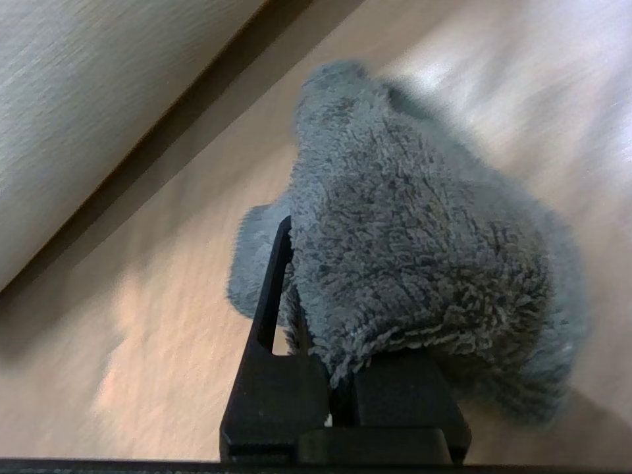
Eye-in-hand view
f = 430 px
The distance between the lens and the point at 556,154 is 147 mm.
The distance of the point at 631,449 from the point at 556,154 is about 96 mm.
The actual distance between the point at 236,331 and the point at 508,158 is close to 140 mm.
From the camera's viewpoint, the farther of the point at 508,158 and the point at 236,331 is the point at 236,331.
